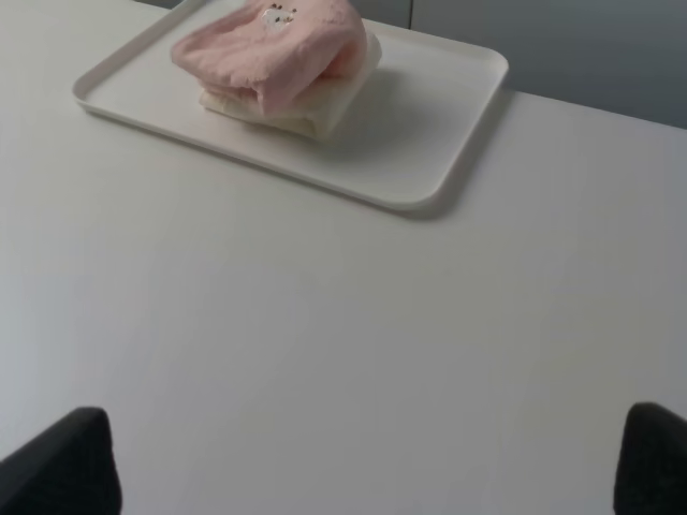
How far off is the spot at (134,116) from whoever took this picture?
A. 57.5 cm
B. 28.0 cm
C. 13.6 cm
A.
Along the viewing direction, how far away is the spot at (524,195)?
A. 12.3 cm
B. 53.1 cm
C. 32.6 cm
D. 20.0 cm
B.
Next: the spot at (189,464) or the spot at (396,265), which is closer to the camera?
A. the spot at (396,265)
B. the spot at (189,464)
B.
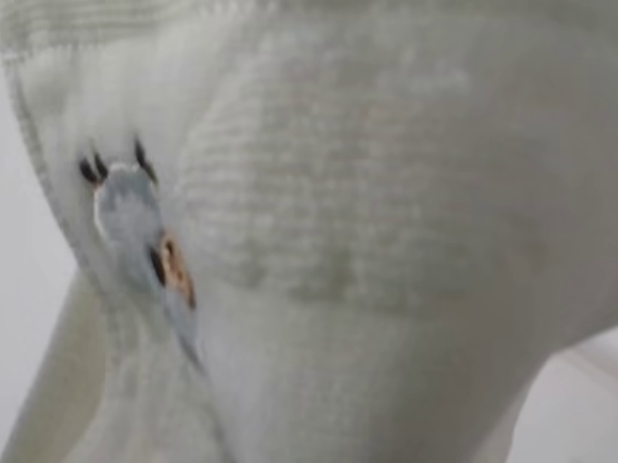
How far off is the spot at (551,379) from whoever took this picture?
A. 41.2 cm
B. 27.7 cm
B.
Along the viewing direction, how far away is the spot at (559,399)?
A. 41.6 cm
B. 27.6 cm
B.
Next: the spot at (23,362) or the spot at (590,365), which is closer to the camera?
A. the spot at (590,365)
B. the spot at (23,362)
A.
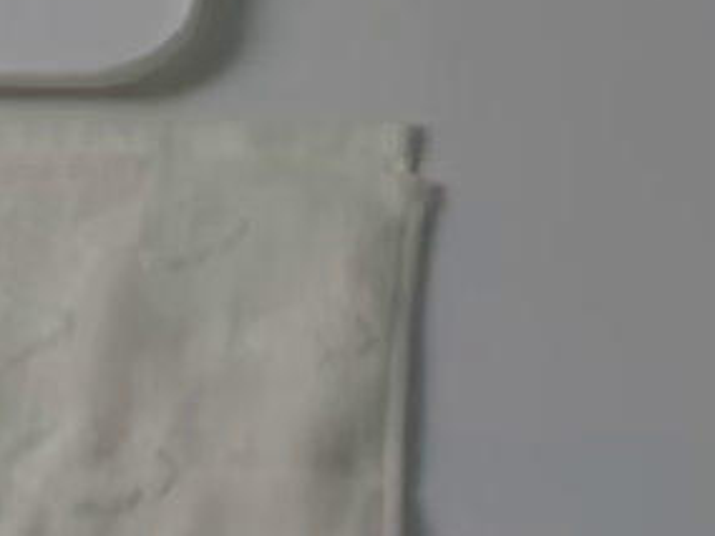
How far off is the spot at (11,411) from whoever took this picture?
A. 171.6 cm
B. 21.9 cm
C. 86.5 cm
D. 43.6 cm
D.
Along the viewing direction, how far away is the spot at (658,429)?
A. 68.4 cm
B. 42.1 cm
B.
Next: the spot at (295,187) or the spot at (577,469), which is closer to the camera?
A. the spot at (577,469)
B. the spot at (295,187)
A.
